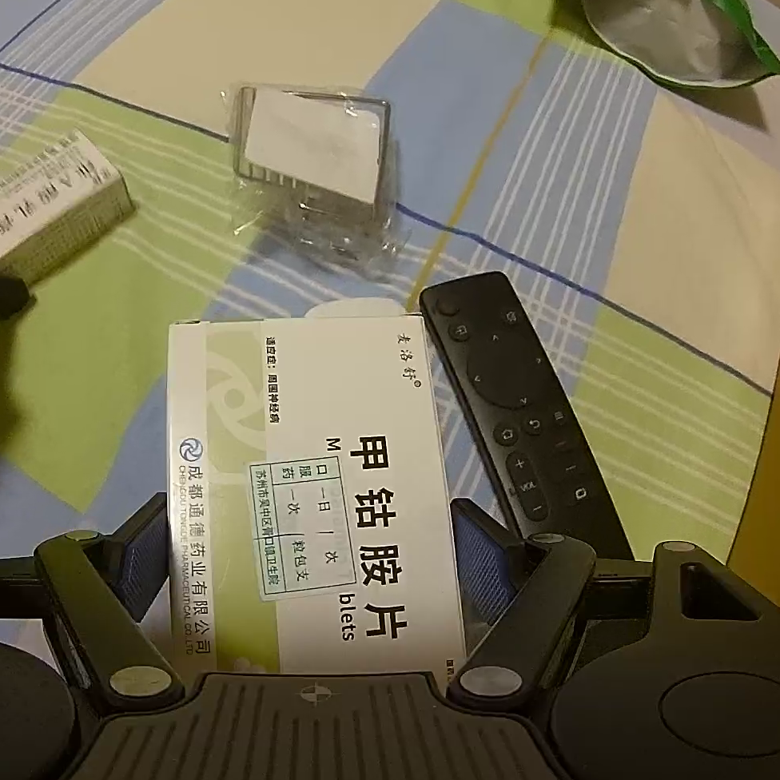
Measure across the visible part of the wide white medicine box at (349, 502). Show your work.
True size ≈ 5.9 cm
Edges: (168, 508), (447, 500)
Apparent size = √((447 − 168)² + (508 − 500)²) = 279 px
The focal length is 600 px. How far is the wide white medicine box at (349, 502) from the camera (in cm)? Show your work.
Depth = focal length × true size / apparent size = 600 × 5.9 / 279 = 12.7 cm
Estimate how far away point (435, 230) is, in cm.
23.7
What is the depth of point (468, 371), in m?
0.200
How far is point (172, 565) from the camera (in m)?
0.114
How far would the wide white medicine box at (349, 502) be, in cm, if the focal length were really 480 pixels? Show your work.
Depth = focal length × true size / apparent size = 480 × 5.9 / 279 = 10.2 cm
